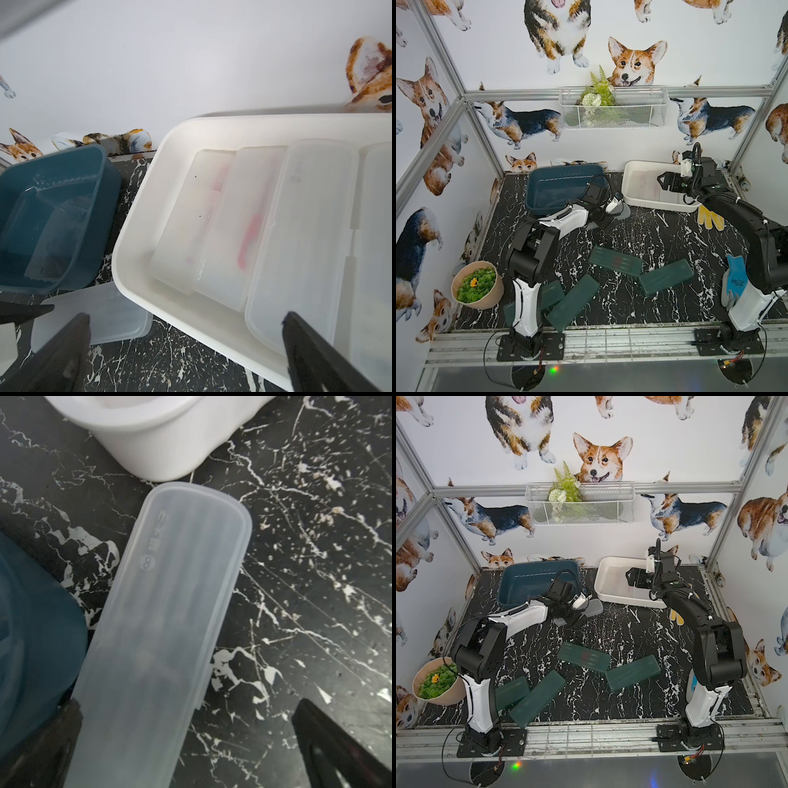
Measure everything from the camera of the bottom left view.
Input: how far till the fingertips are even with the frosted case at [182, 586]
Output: 2.8 in
